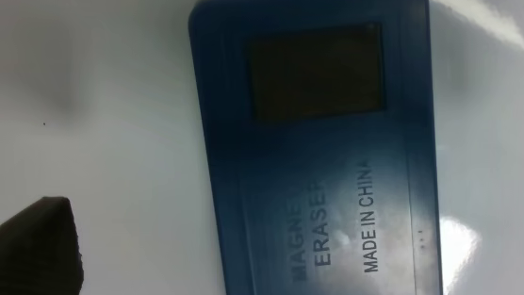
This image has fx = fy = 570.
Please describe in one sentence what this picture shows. A blue rectangular magnetic eraser marked "MADE IN CHINA" rests against a glossy white surface, with a dark, blurred shape at the lower left edge of the view.
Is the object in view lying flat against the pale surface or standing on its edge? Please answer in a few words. Lying flat
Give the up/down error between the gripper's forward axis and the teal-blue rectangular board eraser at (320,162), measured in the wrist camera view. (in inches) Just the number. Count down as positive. -0.5
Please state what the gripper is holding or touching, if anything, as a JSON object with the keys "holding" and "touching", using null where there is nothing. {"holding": null, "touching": null}
